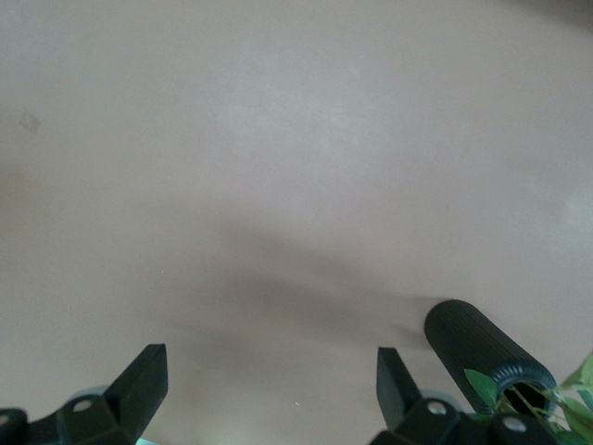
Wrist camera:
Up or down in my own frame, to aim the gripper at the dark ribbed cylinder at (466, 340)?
It's down.
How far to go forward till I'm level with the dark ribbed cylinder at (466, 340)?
28.9 cm from the fingertips.
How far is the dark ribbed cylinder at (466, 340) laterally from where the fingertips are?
23.4 cm right, more or less.
